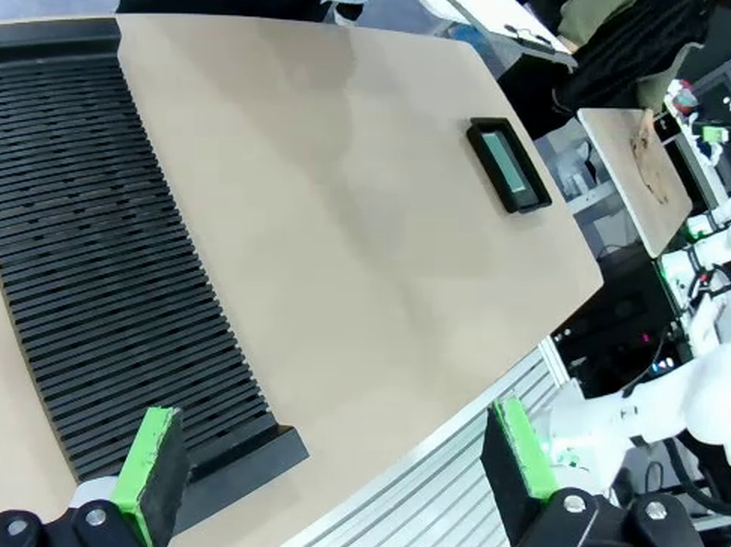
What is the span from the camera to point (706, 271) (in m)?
1.767

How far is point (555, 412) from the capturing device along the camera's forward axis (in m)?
1.005

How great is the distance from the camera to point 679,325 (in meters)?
1.774

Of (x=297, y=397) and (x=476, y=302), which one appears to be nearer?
(x=297, y=397)

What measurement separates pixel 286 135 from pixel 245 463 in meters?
0.400

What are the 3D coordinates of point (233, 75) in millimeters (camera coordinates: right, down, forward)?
(-161, -245, 632)

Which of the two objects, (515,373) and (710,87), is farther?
(710,87)

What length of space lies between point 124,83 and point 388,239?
0.369 metres

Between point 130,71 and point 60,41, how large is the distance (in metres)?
0.099

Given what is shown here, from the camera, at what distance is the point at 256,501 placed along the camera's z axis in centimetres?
44.8

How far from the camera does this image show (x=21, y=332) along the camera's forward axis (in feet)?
1.167

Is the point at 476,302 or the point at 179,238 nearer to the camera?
the point at 179,238

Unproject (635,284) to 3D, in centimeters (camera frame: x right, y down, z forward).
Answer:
(102.2, 4.5, 189.5)

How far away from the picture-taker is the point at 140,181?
472mm

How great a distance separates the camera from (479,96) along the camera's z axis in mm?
1033

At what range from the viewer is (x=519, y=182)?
0.966m

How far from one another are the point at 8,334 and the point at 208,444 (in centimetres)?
18.4
